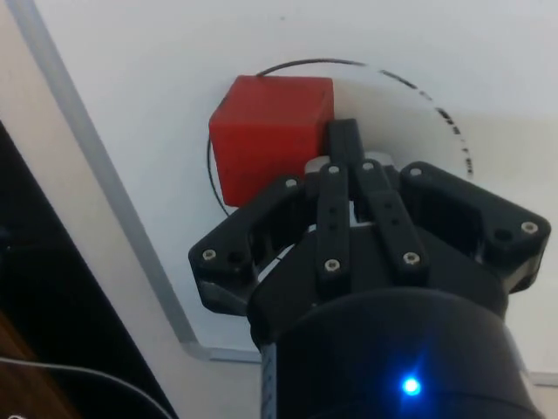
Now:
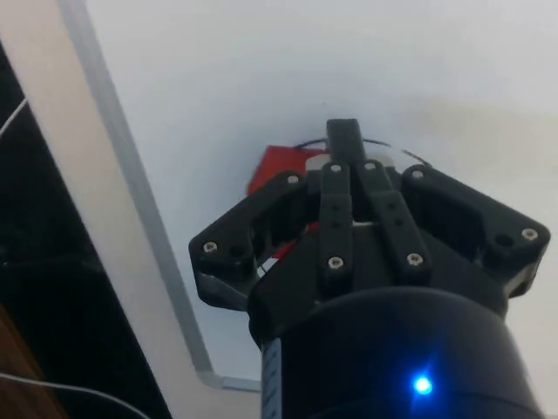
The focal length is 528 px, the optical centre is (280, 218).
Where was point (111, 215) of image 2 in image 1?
[65, 176]
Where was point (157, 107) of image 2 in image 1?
[92, 42]
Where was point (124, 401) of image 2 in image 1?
[121, 379]
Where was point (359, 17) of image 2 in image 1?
out of view
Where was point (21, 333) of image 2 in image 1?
[7, 314]
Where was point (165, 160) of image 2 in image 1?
[111, 106]
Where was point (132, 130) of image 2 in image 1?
[70, 72]
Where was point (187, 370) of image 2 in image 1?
[172, 343]
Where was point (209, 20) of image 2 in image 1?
out of view
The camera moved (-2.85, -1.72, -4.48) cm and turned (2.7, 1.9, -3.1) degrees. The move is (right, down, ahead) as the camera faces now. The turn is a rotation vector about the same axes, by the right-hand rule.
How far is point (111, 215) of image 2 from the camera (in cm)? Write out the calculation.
Match in image 1: (65, 176)
Lens distortion: small
With the camera's turn undone = (65, 176) rotated by (-2.7, -1.9, 3.1) degrees = (47, 188)
Shift in x = 47 - 111 = -64 px
Pixels from centre = 47 - 280 = -233 px
Depth = (focal length * move right - pixels from centre * move ahead) / shift = (528 * (-2.85) - (-233) * (-4.48)) / (-64) = (-1504.8 - 1043.84) / (-64) = -2548.64 / (-64) = 39.8 cm
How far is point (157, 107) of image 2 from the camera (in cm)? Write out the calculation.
Match in image 1: (92, 42)
Lens distortion: small
With the camera's turn undone = (92, 42) rotated by (-2.7, -1.9, 3.1) degrees = (84, 57)
Shift in x = 84 - 157 = -73 px
Pixels from centre = 84 - 280 = -196 px
Depth = (focal length * move right - pixels from centre * move ahead) / shift = (528 * (-2.85) - (-196) * (-4.48)) / (-73) = (-1504.8 - 878.08) / (-73) = -2382.88 / (-73) = 32.6 cm
